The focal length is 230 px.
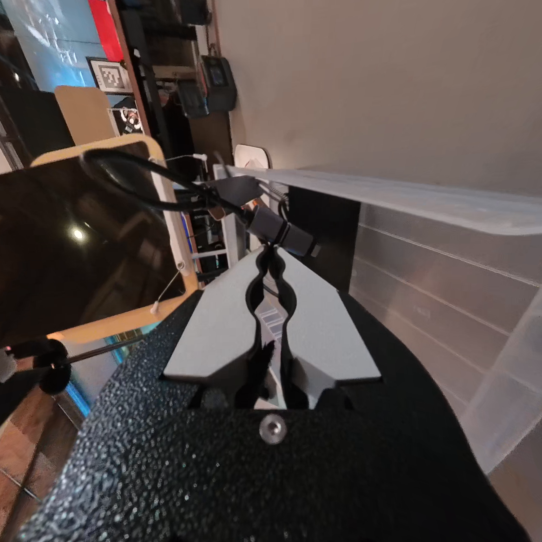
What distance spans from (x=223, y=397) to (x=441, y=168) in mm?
179

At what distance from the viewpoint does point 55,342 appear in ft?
5.148

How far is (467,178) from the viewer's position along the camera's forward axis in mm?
135

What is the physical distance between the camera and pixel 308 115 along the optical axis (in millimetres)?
249

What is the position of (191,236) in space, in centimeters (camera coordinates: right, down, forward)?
(-61.1, -26.5, 175.6)

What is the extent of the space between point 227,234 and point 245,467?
0.282 metres

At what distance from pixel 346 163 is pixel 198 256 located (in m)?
0.296

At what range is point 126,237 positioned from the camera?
389 millimetres

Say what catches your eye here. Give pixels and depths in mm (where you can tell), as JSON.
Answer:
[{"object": "grey USB hub", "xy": [281, 231], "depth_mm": 151}, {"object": "clear plastic box", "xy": [425, 264]}]

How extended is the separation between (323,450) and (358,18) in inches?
10.41

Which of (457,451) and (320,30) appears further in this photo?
(320,30)

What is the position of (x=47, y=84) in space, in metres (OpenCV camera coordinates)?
(-2.580, -2.156, 2.626)

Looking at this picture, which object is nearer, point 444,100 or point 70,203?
point 444,100

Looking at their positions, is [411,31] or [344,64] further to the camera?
[344,64]

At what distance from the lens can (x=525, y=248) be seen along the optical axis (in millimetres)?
120

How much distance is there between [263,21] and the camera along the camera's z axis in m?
0.282

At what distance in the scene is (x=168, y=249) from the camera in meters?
0.390

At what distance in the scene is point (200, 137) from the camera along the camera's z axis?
0.570 m
